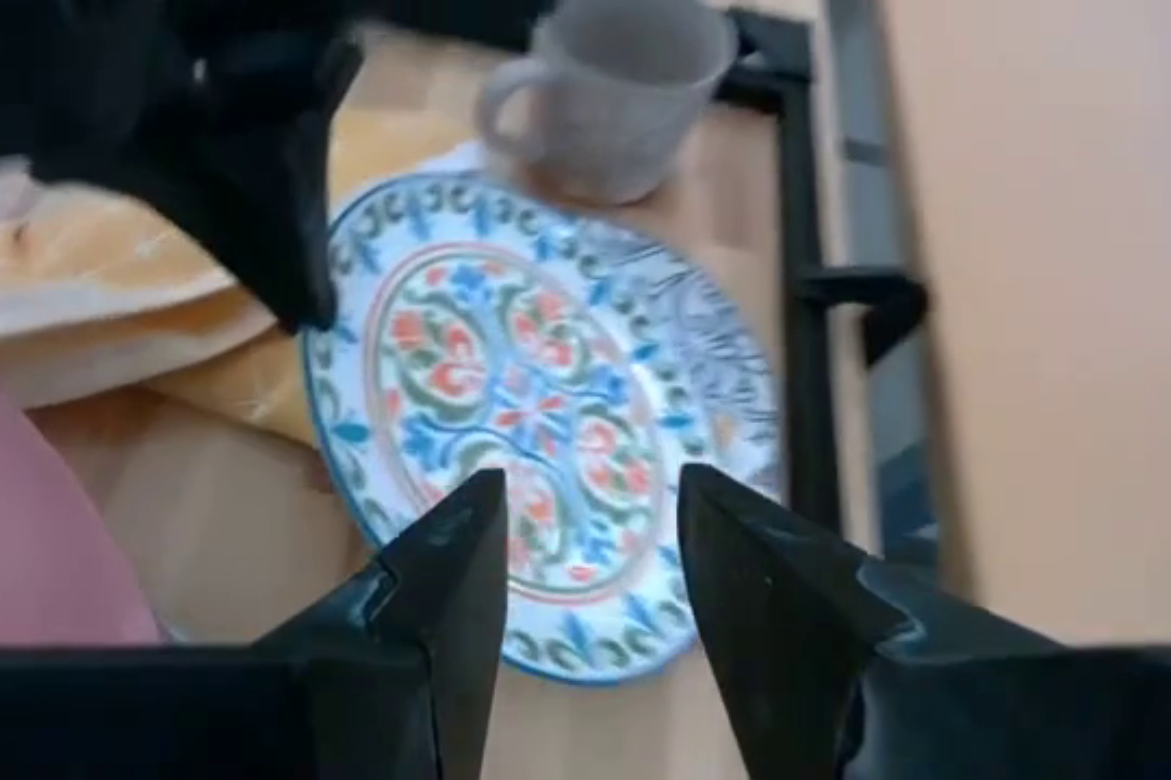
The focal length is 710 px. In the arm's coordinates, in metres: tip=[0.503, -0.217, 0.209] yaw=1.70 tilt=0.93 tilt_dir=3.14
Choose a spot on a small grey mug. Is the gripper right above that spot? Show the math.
Small grey mug: at (619, 89)
Going straight down, the gripper lands at: (461, 708)
Gap right in the picture: about 0.053 m
Gap up in the picture: about 0.257 m
Picture right, in the arm's axes = (cos(yaw), sin(yaw)) = (cos(1.70), sin(1.70)) = (-0.129, 0.992)
Picture up, in the arm's axes = (-sin(yaw), cos(yaw)) = (-0.992, -0.129)
Move = gap right * picture right + gap up * picture up = 0.053 * (-0.129, 0.992) + 0.257 * (-0.992, -0.129) = (-0.262, 0.019) m
New position = tip + move = (0.503, -0.217) + (-0.262, 0.019) = (0.241, -0.198) m
Length of the move = sqrt((-0.262)^2 + 0.019^2) = 0.263 m
Lined up (within 0.02 m)? 0.263 >= 0.02, so no
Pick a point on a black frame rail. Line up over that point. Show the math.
Black frame rail: at (846, 284)
Going straight down, the gripper lands at: (461, 708)
Gap right in the picture: about 0.191 m
Gap up in the picture: about 0.205 m
Picture right, in the arm's axes = (cos(yaw), sin(yaw)) = (cos(1.70), sin(1.70)) = (-0.129, 0.992)
Picture up, in the arm's axes = (-sin(yaw), cos(yaw)) = (-0.992, -0.129)
Move = gap right * picture right + gap up * picture up = 0.191 * (-0.129, 0.992) + 0.205 * (-0.992, -0.129) = (-0.228, 0.163) m
New position = tip + move = (0.503, -0.217) + (-0.228, 0.163) = (0.275, -0.054) m
Length of the move = sqrt((-0.228)^2 + 0.163^2) = 0.280 m
Lined up already (within 0.02 m)? 0.280 >= 0.02, so no
